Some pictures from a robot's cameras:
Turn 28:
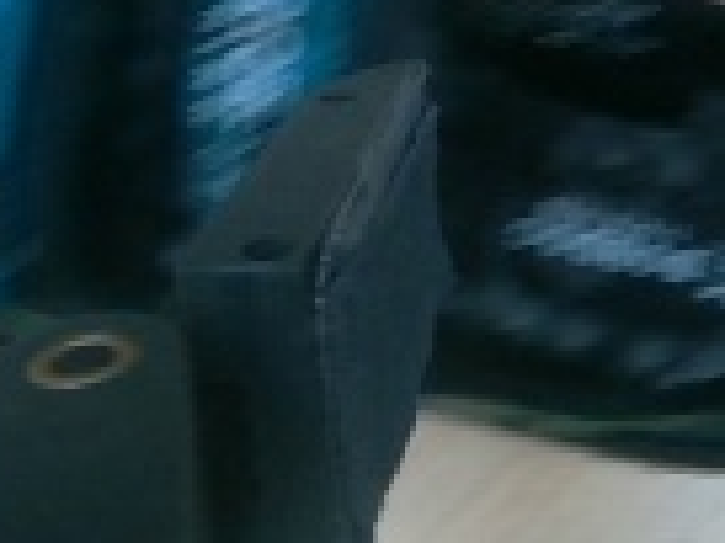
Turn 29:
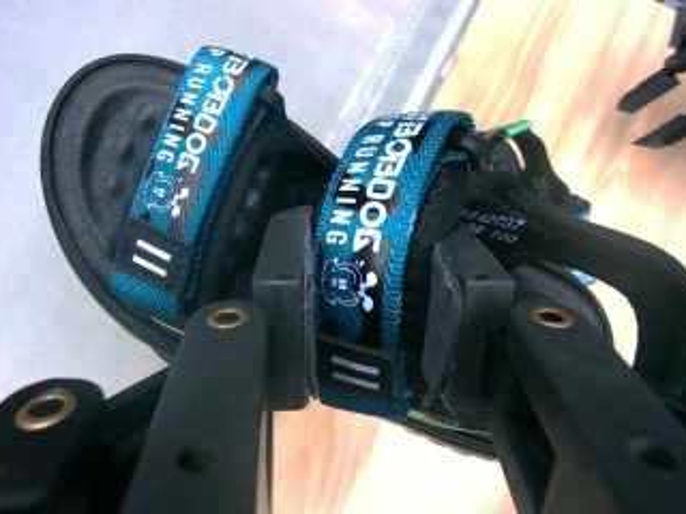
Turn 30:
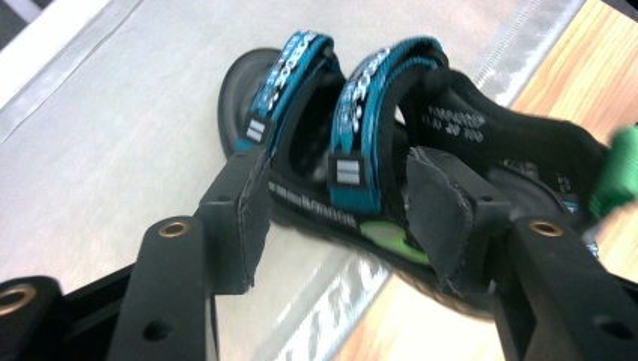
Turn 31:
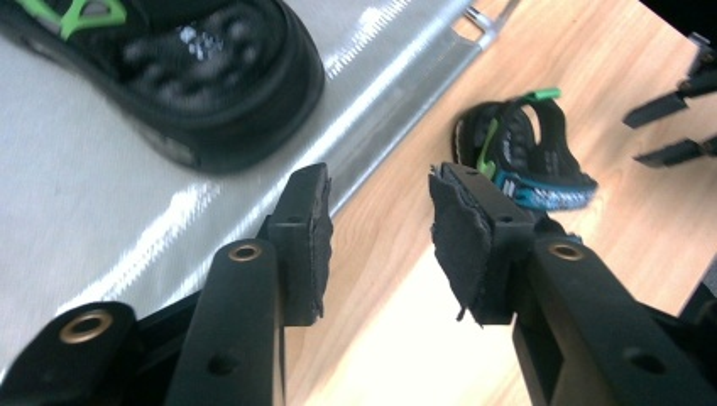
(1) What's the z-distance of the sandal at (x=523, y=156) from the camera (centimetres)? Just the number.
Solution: 32
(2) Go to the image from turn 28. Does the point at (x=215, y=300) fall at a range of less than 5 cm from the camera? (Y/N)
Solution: N
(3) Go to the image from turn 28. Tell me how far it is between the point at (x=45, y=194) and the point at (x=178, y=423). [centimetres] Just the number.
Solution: 9
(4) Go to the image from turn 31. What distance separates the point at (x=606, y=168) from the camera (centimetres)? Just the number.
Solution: 36
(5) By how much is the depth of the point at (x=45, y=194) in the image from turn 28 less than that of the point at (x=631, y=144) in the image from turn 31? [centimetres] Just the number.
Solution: 21
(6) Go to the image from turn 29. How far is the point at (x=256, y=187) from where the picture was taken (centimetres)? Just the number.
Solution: 14
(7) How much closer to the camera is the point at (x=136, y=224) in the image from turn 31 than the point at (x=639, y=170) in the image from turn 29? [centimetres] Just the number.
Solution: 30
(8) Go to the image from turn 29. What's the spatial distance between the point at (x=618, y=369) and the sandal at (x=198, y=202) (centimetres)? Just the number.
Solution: 9
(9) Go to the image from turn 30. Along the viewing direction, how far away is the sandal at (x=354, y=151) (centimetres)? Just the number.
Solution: 14
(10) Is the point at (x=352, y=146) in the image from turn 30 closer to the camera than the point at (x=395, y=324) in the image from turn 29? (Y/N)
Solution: N
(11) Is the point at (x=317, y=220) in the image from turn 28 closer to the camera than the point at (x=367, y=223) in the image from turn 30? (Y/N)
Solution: Y
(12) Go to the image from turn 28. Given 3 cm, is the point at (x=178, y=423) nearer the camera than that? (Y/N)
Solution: N
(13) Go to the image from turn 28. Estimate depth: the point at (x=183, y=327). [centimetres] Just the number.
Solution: 8
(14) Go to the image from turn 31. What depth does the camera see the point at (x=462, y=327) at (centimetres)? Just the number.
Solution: 32
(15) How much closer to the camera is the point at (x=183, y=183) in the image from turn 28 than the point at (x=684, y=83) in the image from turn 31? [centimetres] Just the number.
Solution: 15
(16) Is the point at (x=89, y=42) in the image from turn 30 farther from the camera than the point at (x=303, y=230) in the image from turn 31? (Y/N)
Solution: Y
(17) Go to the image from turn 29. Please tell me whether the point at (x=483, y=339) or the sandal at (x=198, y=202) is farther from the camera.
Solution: sandal at (x=198, y=202)
